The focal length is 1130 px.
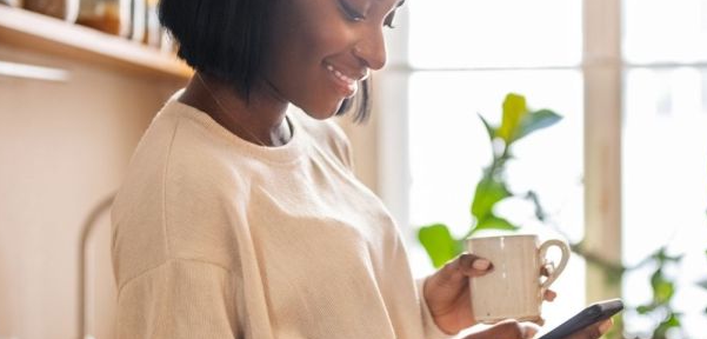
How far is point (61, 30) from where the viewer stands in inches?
78.2

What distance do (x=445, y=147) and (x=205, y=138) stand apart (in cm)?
210

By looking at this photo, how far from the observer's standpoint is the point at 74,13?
2.07 meters

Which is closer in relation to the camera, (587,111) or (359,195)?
(359,195)

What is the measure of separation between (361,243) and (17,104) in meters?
1.36

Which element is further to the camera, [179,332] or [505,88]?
[505,88]

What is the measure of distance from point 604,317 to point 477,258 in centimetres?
24

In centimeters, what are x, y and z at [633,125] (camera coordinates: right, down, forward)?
(75, -12, 295)

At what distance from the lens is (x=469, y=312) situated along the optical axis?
1.24m

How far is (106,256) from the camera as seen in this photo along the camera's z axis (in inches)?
105

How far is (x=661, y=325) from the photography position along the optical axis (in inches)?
106

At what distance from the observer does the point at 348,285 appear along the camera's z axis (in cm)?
101

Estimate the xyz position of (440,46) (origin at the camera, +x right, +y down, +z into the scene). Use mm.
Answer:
(239, -337, 3077)

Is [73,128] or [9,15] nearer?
[9,15]

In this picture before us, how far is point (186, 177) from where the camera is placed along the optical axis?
93cm

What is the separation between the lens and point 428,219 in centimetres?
304

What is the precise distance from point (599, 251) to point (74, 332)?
1318mm

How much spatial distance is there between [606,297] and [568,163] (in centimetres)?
37

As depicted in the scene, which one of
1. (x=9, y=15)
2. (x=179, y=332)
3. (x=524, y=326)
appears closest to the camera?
(x=179, y=332)

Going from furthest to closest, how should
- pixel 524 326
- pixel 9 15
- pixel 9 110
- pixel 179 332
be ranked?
pixel 9 110, pixel 9 15, pixel 524 326, pixel 179 332

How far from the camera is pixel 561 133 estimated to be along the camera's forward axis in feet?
9.73

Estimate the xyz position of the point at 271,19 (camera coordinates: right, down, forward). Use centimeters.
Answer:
(-7, -13, 100)

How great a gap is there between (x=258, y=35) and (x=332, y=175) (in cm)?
19
